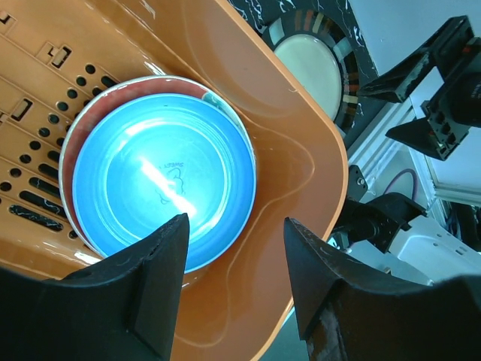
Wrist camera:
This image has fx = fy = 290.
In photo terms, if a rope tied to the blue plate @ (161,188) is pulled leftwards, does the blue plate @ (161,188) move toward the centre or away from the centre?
Away from the centre
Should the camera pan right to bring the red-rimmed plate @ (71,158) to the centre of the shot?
No
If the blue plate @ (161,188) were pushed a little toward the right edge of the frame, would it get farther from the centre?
No
